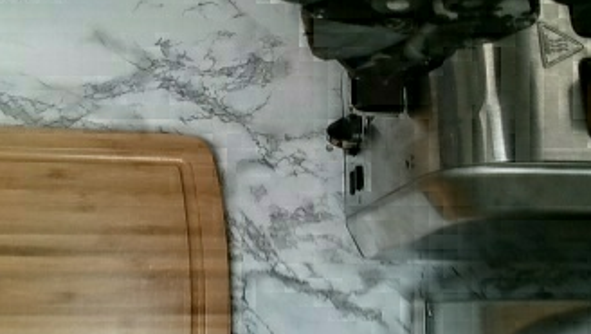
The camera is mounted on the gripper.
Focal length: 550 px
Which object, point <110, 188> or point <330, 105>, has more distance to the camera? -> point <330, 105>
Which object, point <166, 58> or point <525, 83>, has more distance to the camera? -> point <166, 58>
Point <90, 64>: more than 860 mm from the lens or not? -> Nope.
